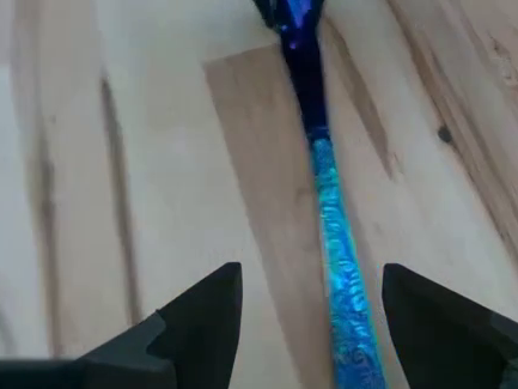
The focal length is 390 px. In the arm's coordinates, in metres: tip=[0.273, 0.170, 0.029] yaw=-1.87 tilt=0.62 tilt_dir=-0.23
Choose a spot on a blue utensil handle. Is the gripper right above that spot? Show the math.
Blue utensil handle: pixel (343, 301)
Where the gripper would land: (311, 290)
Gap right in the picture ≈ 0.012 m
Gap up in the picture ≈ -0.005 m
Picture right, in the arm's axes = (cos(yaw), sin(yaw)) = (cos(-1.87), sin(-1.87)) = (-0.295, -0.956)
Picture up, in the arm's axes = (-sin(yaw), cos(yaw)) = (0.956, -0.295)
Move = gap right × picture right + gap up × picture up = 0.012 × (-0.295, -0.956) + (-0.005) × (0.956, -0.295) = (-0.008, -0.010) m
Goal = tip + move = (0.273, 0.170) + (-0.008, -0.010) = (0.265, 0.160) m
Distance to move = √((-0.008)² + (-0.010)²) = 0.013 m
Lined up (within 0.02 m)? 0.013 < 0.02, so yes
